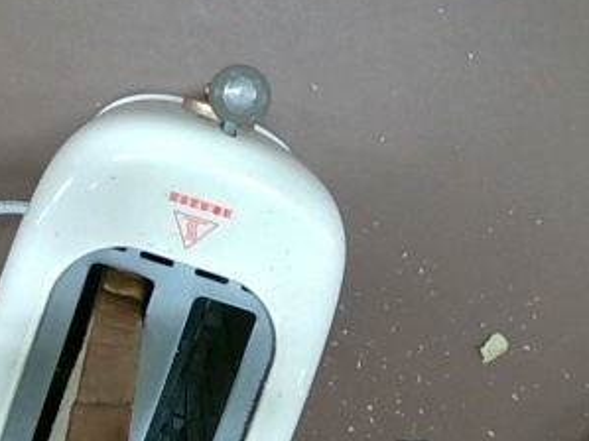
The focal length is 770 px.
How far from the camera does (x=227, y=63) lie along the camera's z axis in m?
0.429

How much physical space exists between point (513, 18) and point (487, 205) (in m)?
0.111

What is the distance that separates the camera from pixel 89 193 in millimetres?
272

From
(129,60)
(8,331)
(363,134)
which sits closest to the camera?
(8,331)

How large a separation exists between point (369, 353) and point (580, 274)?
13.8 centimetres

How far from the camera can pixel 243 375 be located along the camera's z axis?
0.974 feet

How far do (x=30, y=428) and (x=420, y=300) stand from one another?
0.847 ft

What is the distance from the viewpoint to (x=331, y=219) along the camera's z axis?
0.977ft

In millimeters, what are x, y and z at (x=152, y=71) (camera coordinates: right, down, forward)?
(-81, -84, 423)

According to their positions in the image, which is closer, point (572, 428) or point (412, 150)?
point (412, 150)

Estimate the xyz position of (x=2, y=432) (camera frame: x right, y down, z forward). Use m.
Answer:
(-0.111, 0.080, 0.284)

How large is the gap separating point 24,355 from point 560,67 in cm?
34.3

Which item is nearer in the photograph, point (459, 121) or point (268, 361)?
point (268, 361)

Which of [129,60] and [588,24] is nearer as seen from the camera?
[129,60]

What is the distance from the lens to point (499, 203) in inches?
18.50

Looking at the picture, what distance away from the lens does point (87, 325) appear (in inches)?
11.21

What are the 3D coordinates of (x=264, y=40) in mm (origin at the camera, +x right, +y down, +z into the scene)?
(-17, -103, 430)

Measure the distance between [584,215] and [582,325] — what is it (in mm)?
69

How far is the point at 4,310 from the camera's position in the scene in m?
0.279

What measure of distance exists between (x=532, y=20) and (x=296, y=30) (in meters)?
0.139

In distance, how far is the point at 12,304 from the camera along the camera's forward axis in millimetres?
278

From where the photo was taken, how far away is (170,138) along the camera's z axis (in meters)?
0.278

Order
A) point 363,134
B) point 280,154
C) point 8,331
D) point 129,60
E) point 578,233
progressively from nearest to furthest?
point 8,331, point 280,154, point 129,60, point 363,134, point 578,233
